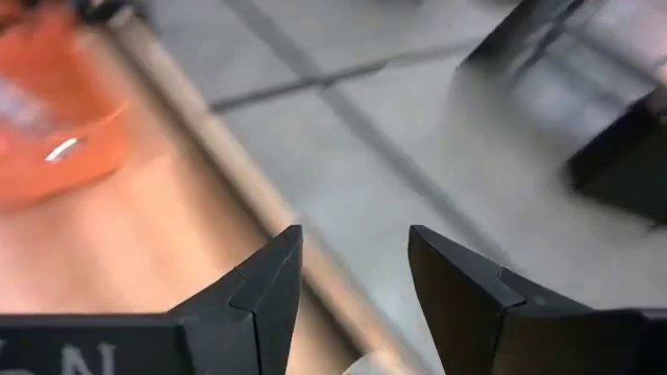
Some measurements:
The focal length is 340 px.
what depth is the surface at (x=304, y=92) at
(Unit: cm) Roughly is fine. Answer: 187 cm from the camera.
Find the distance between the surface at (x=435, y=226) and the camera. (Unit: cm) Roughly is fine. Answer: That's 150 cm.
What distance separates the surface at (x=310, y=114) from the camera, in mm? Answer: The depth is 1763 mm.
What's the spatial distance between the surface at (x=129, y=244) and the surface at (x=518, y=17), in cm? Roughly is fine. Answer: Straight line: 263 cm.
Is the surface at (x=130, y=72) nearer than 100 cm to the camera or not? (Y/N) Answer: Y
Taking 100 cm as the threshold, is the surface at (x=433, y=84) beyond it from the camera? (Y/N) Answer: Y
